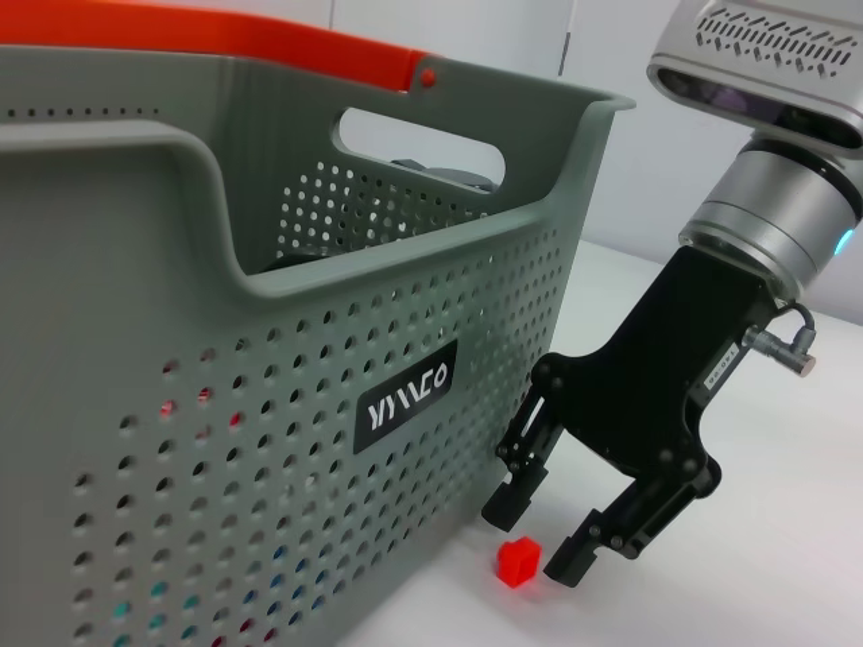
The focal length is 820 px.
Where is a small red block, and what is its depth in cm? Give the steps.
Pixel: (515, 561)
Edge pixels: (516, 588), (520, 539)
Size in the image = sqrt((520 - 516)**2 + (588 - 539)**2) = 49 px
Real size ~ 2.0 cm
Distance = focal length * real size / size in the image = 820 * 2.0 / 49 = 33.5 cm
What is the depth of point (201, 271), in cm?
17.2
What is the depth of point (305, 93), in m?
0.477
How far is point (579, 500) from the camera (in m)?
0.419
